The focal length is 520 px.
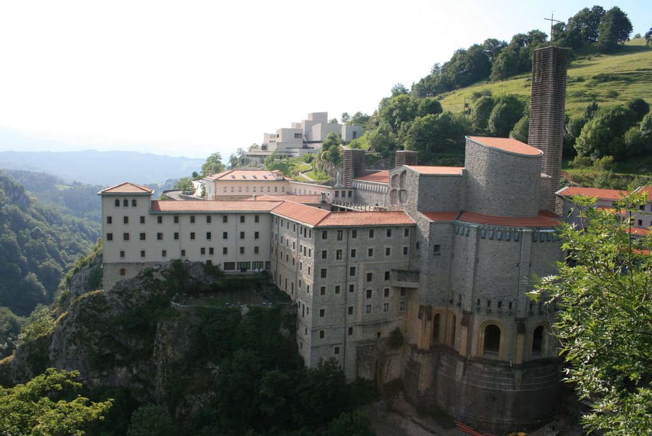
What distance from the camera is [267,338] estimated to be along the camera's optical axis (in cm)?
4756

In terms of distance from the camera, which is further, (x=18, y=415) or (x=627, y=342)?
(x=18, y=415)

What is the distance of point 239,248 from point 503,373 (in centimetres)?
2875

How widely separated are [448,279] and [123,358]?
106ft

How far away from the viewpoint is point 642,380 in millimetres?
30297

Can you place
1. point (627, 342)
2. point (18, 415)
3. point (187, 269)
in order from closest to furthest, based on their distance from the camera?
1. point (627, 342)
2. point (18, 415)
3. point (187, 269)

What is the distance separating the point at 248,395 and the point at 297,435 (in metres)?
5.80

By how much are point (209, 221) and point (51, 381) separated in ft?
79.8

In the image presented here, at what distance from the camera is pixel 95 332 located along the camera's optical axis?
51.2m

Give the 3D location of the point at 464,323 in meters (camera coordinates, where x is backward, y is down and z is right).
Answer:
(-46.31, 9.40, 12.36)

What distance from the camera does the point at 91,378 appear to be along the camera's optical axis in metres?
50.7

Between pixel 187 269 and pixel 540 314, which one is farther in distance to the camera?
pixel 187 269

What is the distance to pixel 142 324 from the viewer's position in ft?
169

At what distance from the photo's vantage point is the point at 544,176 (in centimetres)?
5419

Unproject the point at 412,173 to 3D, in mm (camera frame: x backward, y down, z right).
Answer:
(-49656, -4233, 8253)

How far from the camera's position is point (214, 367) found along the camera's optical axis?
47125mm

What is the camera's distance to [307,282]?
46.8 metres

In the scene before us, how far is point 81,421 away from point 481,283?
106ft

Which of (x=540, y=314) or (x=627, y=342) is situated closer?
(x=627, y=342)

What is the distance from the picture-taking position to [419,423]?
46188 millimetres

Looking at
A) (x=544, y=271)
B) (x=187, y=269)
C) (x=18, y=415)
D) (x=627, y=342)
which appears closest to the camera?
(x=627, y=342)

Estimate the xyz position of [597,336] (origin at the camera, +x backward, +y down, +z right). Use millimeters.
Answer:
(-21656, 4927, 11329)

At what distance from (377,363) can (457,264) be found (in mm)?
11979
